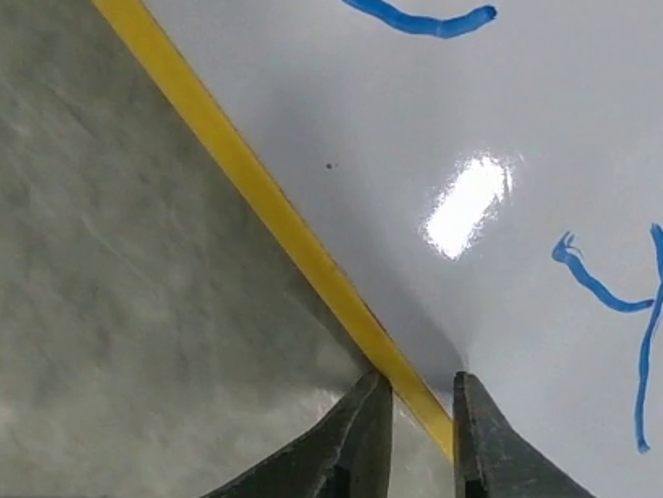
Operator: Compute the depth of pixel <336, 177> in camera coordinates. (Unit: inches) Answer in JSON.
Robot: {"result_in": 5.2}
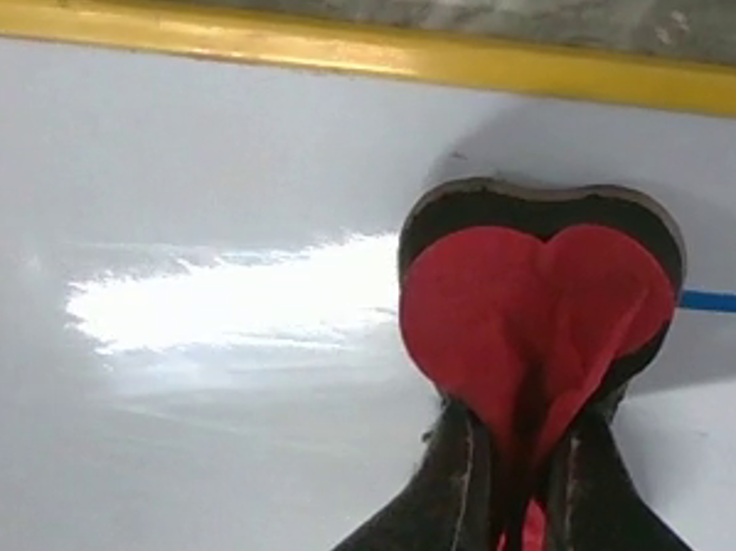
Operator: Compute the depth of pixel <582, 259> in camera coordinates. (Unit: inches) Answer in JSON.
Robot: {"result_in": 5.3}
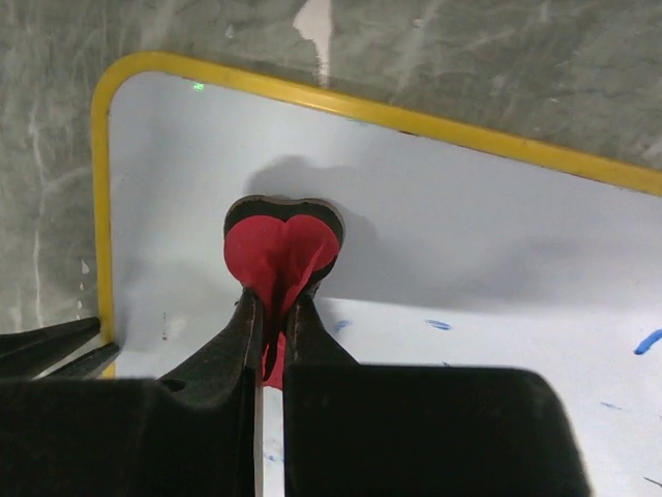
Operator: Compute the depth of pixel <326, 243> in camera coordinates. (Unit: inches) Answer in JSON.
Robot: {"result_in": 5.5}
